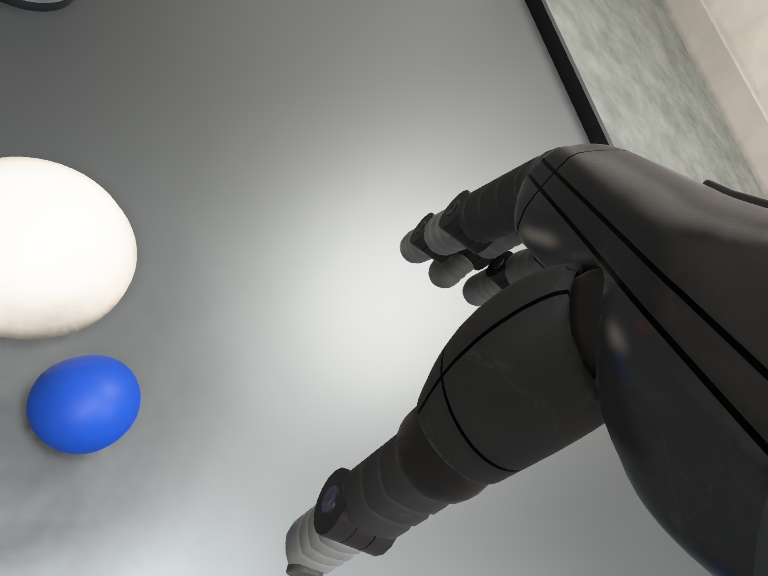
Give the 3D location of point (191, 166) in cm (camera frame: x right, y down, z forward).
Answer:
(-14.4, -9.1, 39.8)

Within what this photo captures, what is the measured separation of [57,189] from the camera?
294 mm

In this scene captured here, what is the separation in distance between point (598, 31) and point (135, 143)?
426.6 cm

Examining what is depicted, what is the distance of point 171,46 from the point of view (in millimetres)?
430

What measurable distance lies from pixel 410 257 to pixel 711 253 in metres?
0.124

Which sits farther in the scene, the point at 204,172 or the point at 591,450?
the point at 591,450

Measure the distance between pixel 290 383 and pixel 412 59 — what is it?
436mm

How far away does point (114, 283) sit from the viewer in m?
0.310

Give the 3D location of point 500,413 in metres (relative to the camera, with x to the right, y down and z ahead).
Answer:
(0.017, 0.019, 0.079)

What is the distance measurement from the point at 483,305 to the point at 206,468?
0.289 metres

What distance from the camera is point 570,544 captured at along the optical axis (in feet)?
1.583

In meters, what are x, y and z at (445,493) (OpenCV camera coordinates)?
(0.011, 0.035, 0.092)

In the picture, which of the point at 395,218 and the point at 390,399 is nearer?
the point at 390,399

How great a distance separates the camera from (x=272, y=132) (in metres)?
0.459

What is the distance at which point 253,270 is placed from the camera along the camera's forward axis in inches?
15.59

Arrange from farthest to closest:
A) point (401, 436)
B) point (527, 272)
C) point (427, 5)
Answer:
point (427, 5)
point (527, 272)
point (401, 436)

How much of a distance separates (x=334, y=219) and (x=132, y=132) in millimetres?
168

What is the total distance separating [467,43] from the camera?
0.730m

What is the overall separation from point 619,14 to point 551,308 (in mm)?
5174

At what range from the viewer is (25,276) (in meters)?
0.273

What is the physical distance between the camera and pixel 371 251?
474 mm

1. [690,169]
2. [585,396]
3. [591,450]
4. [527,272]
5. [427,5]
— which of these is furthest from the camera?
[690,169]

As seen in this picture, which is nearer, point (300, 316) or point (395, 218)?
point (300, 316)
